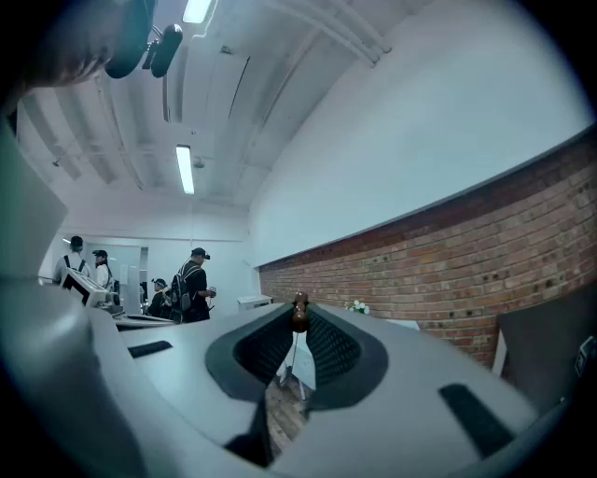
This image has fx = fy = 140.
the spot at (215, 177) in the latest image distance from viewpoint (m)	2.4
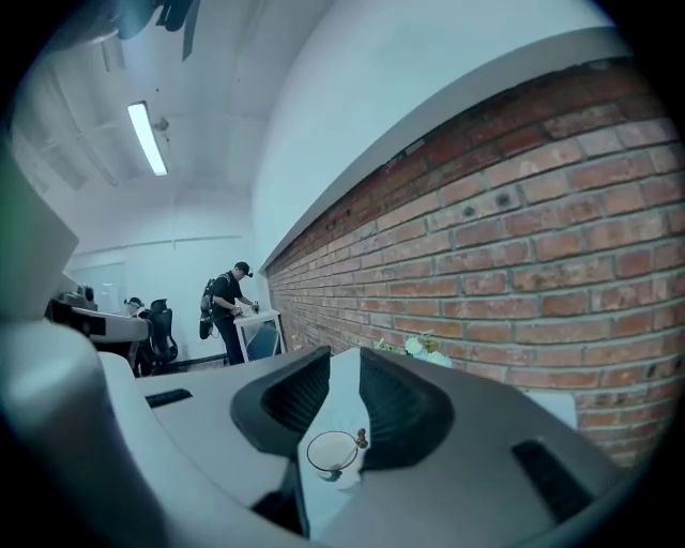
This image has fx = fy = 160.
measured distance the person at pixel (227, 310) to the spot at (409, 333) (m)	2.2
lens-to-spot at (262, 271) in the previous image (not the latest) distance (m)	3.1
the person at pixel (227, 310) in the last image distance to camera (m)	1.8
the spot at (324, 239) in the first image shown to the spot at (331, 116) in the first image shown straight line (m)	1.3
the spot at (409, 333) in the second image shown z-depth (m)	0.5
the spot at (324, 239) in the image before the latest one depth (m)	1.3
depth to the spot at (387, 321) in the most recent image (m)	0.6
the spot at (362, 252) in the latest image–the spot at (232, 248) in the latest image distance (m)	2.8
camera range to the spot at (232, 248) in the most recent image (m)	2.5
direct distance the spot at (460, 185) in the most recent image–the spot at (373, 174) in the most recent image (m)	0.3
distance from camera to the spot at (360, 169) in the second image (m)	0.5
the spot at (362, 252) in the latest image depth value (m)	0.6
